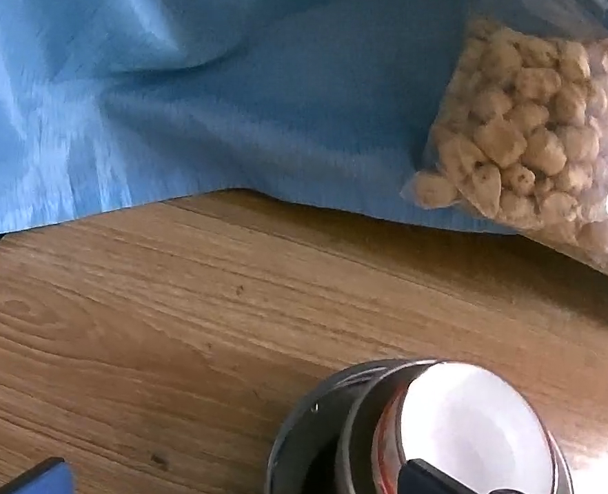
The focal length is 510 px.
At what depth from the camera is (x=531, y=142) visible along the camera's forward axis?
0.996 ft

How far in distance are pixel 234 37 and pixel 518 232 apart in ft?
0.815

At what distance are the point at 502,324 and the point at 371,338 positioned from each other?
0.118 m

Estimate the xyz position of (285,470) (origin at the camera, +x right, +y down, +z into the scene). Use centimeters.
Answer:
(-0.7, 9.8, 21.2)

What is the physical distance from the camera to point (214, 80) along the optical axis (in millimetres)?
379

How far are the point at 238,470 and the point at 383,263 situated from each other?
0.661 ft

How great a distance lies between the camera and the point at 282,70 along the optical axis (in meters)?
0.386

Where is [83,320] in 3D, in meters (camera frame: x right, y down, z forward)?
(-0.130, 0.041, 0.283)

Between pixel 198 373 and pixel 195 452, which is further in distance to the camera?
pixel 198 373

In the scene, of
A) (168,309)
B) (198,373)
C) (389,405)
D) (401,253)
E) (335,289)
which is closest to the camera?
(389,405)

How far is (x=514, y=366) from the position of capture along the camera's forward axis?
13.53 inches

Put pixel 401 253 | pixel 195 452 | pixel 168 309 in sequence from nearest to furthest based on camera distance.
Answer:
1. pixel 195 452
2. pixel 168 309
3. pixel 401 253

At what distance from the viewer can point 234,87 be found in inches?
15.05

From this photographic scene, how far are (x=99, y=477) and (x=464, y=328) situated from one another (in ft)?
0.863

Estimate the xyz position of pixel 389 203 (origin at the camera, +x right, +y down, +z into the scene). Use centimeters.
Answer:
(6.2, -3.2, 36.7)

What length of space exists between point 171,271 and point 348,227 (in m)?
0.148

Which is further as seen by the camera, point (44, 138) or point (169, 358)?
point (44, 138)

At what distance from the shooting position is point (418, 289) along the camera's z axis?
37.6cm

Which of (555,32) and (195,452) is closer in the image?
(195,452)

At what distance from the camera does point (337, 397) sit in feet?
0.821

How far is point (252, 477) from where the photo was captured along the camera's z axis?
9.35 inches

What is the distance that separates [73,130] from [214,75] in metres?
0.113

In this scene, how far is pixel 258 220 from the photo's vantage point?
0.388 m
